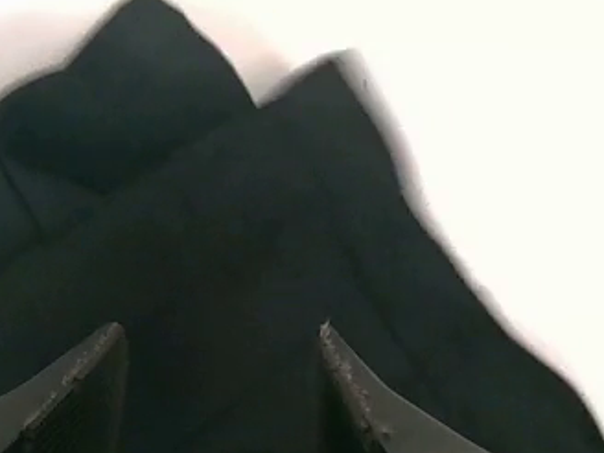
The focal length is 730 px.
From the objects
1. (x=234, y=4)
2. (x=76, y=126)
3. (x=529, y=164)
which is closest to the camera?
(x=76, y=126)

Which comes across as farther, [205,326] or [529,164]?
[529,164]

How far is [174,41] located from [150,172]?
52 millimetres

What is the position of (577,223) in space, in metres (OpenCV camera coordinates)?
(0.151, -0.001, 0.412)

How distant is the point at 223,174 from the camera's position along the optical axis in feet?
0.905

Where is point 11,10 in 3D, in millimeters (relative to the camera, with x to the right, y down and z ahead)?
(-103, -77, 252)

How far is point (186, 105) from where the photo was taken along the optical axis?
0.273 meters

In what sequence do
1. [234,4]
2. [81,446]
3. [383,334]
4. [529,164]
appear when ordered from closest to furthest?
[81,446], [234,4], [383,334], [529,164]

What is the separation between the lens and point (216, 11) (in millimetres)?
291

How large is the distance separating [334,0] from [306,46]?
0.024 meters

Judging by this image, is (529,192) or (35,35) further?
(529,192)

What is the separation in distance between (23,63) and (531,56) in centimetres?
25.1

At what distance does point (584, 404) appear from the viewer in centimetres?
41.4

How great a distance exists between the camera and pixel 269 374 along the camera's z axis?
0.966 feet

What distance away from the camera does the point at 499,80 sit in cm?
37.1

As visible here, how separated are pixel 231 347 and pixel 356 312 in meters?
0.065

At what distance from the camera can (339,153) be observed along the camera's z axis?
0.310 meters

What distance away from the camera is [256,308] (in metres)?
0.291

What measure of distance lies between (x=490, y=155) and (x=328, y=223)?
11.0 cm

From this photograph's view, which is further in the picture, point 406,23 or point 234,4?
point 406,23

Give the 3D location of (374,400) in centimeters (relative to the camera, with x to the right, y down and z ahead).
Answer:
(1.0, 2.5, 10.3)

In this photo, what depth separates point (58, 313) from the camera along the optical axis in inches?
9.54

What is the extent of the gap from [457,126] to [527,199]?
63 millimetres
